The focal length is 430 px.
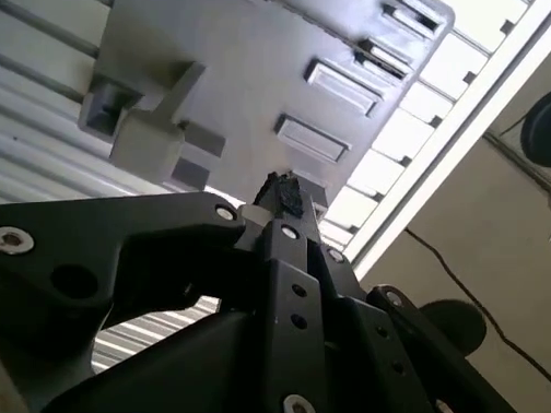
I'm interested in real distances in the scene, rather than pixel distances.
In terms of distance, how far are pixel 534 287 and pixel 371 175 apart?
140.5 cm

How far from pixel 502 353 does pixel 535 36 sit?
165.1 centimetres

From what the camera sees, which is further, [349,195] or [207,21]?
[349,195]

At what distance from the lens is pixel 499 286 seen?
1.469 m

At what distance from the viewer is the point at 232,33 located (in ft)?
1.010

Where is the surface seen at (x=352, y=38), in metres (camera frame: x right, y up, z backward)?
(0.055, 0.119, -0.309)

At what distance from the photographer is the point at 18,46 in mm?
318

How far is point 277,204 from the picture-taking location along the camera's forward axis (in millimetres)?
144

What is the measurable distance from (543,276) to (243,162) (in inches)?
57.66

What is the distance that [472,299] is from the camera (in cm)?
149.0

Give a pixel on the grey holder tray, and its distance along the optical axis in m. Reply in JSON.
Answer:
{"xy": [250, 56], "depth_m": 0.316}

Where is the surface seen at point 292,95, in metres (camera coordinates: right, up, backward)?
(0.013, 0.084, -0.330)

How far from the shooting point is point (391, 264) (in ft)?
4.583

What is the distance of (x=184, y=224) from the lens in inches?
3.76

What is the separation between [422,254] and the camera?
1377 mm

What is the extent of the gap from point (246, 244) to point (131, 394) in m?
0.055

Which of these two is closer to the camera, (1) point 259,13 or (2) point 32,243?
(2) point 32,243
